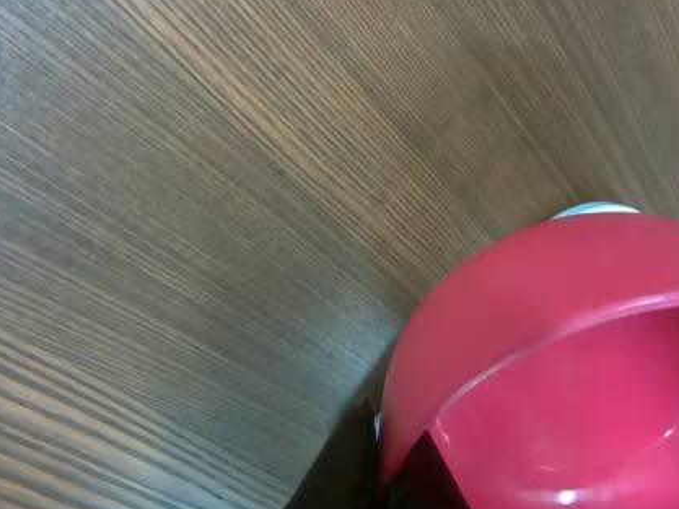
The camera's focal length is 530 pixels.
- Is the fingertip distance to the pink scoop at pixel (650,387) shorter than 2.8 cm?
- no
